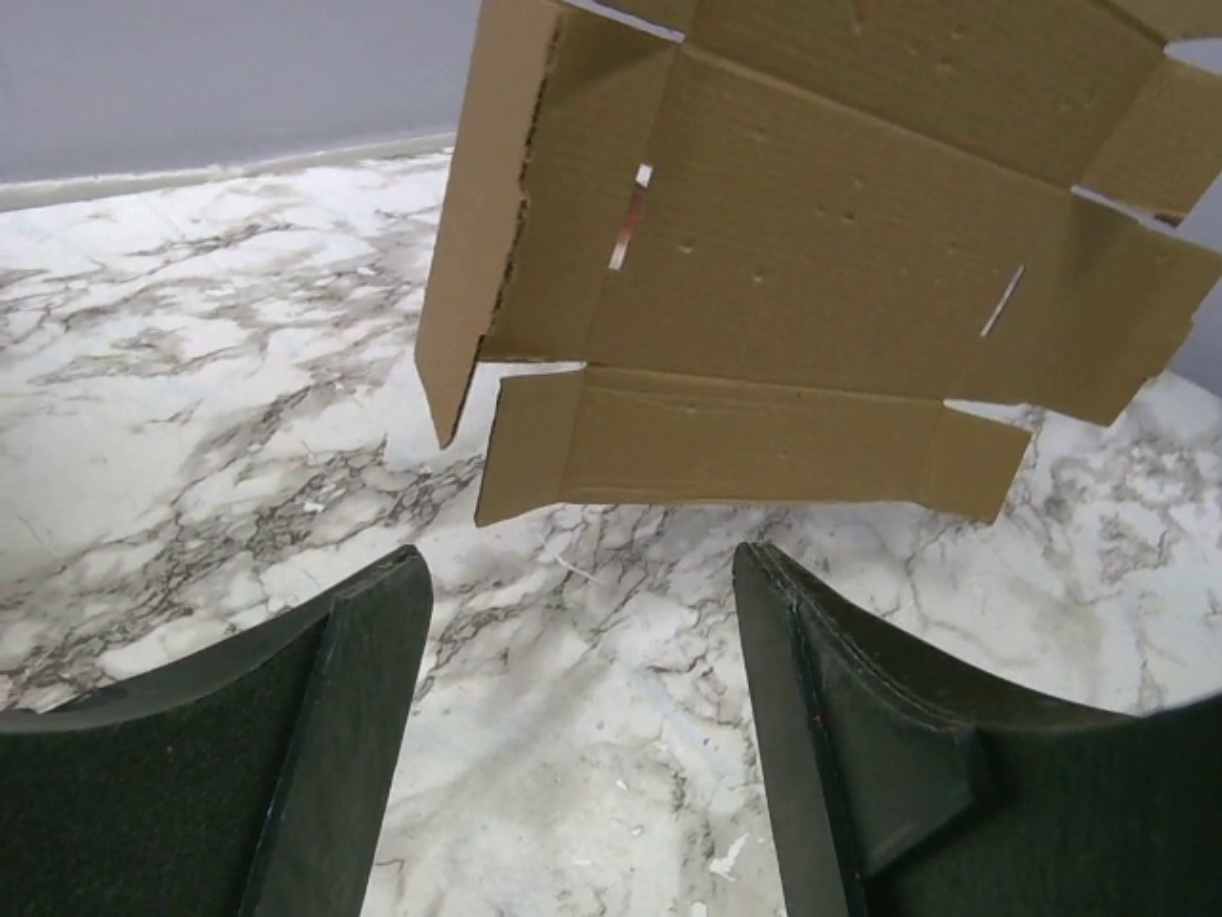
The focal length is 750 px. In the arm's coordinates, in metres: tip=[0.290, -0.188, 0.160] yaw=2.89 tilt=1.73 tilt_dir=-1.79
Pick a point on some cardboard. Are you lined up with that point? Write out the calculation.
Cardboard: pixel (875, 234)
Spot straight below the gripper: (503, 861)
Offset right in the picture ≈ 0.083 m
Offset up in the picture ≈ 0.122 m
Picture right, in the arm's axes = (cos(yaw), sin(yaw)) = (cos(2.89), sin(2.89)) = (-0.969, 0.249)
Picture up, in the arm's axes = (-sin(yaw), cos(yaw)) = (-0.249, -0.969)
Move = offset right × picture right + offset up × picture up = 0.083 × (-0.969, 0.249) + 0.122 × (-0.249, -0.969) = (-0.111, -0.098) m
Target = tip + move = (0.290, -0.188) + (-0.111, -0.098) = (0.179, -0.286) m
Distance to move = √((-0.111)² + (-0.098)²) = 0.148 m
Lined up (within 0.02 m)? 0.148 ≥ 0.02, so no
